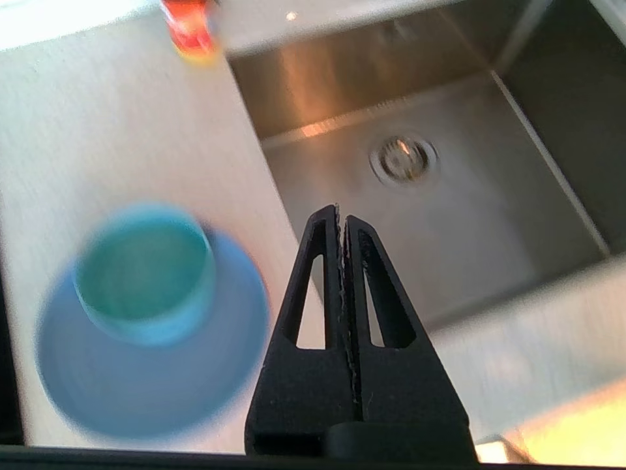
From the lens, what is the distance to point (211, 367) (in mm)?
385

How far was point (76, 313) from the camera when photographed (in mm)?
387

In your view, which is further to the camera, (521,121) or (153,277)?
(521,121)

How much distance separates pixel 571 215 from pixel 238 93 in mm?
573

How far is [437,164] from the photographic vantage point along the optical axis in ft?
2.402

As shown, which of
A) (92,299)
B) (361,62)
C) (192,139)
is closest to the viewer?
(92,299)

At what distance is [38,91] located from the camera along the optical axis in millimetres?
492

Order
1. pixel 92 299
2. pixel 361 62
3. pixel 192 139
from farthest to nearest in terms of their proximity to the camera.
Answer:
pixel 361 62 > pixel 192 139 > pixel 92 299

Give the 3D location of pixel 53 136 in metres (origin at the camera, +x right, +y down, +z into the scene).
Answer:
(-0.300, -0.114, 0.473)

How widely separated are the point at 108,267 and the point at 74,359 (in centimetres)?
8.8

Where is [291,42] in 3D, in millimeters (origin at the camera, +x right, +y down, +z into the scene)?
(-29, -252, 553)

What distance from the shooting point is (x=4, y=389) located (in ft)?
1.198

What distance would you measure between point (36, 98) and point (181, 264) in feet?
0.952

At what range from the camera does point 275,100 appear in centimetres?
64.4

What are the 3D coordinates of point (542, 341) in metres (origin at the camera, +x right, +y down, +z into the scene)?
(0.222, 0.103, 0.414)

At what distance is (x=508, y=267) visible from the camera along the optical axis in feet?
2.200

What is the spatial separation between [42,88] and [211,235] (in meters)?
0.297

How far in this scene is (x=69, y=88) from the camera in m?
0.496

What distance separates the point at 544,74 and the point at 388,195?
0.326 meters

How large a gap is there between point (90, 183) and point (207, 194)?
0.425 ft

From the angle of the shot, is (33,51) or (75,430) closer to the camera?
(75,430)

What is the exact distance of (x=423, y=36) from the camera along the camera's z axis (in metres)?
0.641
